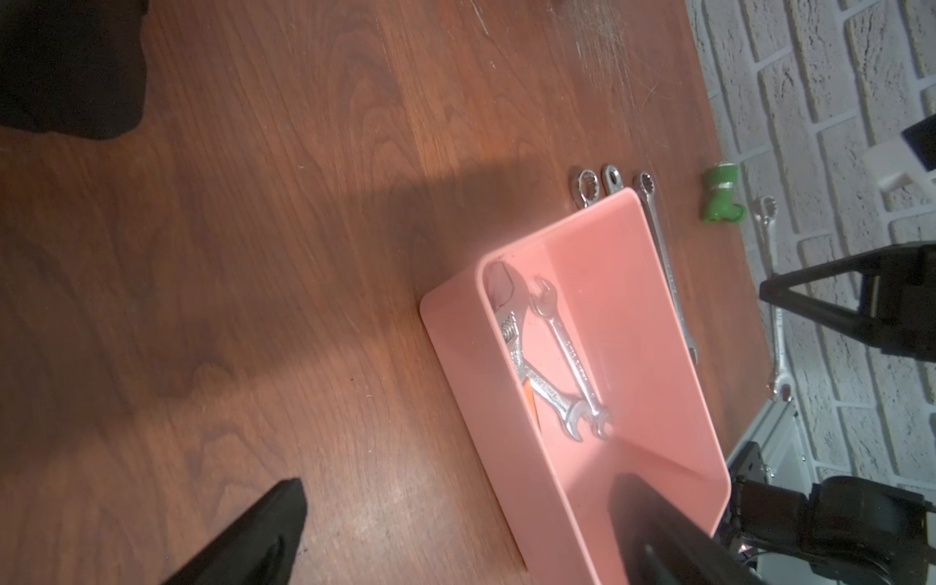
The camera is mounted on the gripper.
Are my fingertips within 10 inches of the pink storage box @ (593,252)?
yes
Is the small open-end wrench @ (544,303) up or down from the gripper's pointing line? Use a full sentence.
For pointing at the small open-end wrench @ (544,303), the required vertical shift in the gripper's own frame is down.
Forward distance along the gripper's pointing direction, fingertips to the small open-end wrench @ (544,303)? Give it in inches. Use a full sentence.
In the pointing direction, the distance still to close between the jaws and the small open-end wrench @ (544,303) is 7.2 inches.
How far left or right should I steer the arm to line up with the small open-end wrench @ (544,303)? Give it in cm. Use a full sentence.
The off-center distance of the small open-end wrench @ (544,303) from the gripper centerline is 6.9 centimeters to the right.
